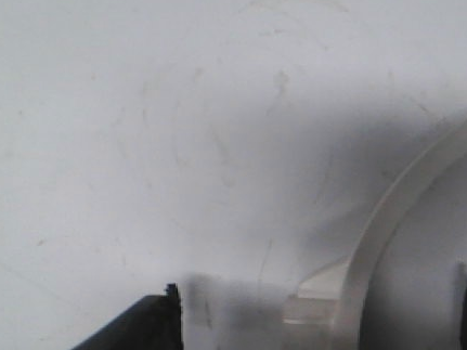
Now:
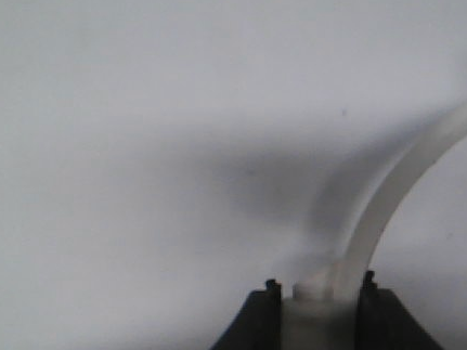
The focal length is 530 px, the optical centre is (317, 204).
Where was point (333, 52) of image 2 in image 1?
out of view
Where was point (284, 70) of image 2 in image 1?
out of view
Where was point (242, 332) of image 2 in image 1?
on the gripper
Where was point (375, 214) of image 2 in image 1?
moved
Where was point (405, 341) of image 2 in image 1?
on the gripper
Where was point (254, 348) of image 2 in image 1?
on the gripper
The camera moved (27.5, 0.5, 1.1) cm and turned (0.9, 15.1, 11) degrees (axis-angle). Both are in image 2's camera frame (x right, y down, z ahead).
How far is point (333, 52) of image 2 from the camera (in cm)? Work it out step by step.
Match in image 1: out of view, so can't triangulate
Depth ≈ 16.7 cm
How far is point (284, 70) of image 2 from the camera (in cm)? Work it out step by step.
Match in image 1: out of view, so can't triangulate
Depth ≈ 16.5 cm
